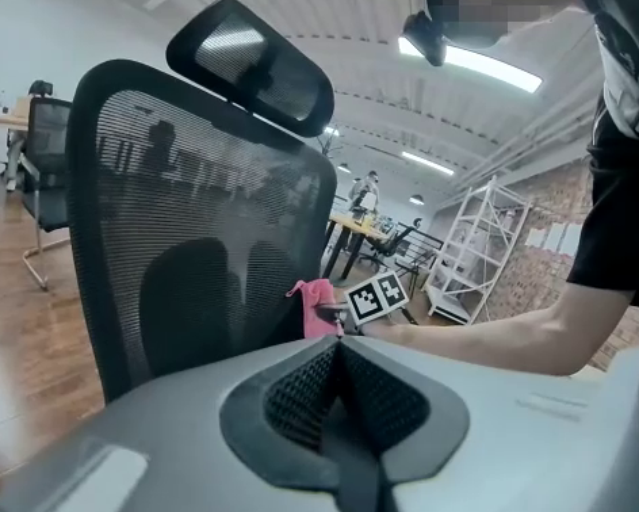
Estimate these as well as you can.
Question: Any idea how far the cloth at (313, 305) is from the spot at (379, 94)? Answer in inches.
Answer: 149.1 inches.

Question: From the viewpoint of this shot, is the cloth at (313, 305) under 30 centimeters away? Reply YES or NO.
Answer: NO.

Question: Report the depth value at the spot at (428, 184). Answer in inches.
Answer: 161.7 inches.

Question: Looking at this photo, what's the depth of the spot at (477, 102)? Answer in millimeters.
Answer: 1790 millimeters.

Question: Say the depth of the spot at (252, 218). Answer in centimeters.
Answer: 34.1 centimeters.

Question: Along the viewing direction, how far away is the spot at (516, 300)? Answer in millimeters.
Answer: 1487 millimeters.

